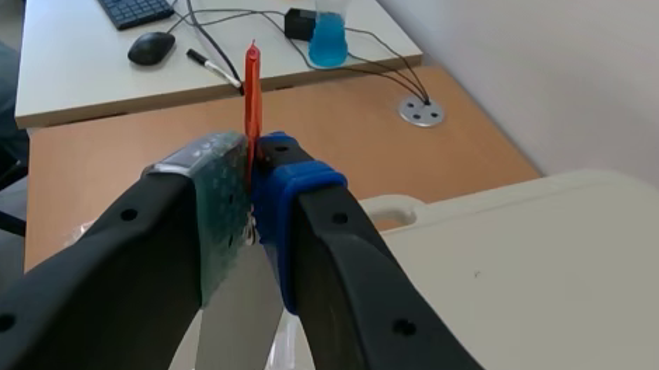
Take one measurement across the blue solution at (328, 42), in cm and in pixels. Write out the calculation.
True size ≈ 9.1 cm
Edges: (328, 13), (328, 66)
Size in the image = 66 - 13 = 53 px
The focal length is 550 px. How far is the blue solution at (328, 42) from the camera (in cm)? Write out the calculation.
Depth = focal length × true size / size in the image = 550 × 9.1 / 53 = 94.4 cm
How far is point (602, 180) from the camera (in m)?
0.479
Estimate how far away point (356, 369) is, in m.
0.065
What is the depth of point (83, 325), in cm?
7.0
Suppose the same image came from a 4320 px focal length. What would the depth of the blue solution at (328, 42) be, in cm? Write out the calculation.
Depth = focal length × true size / size in the image = 4320 × 9.1 / 53 = 741.7 cm
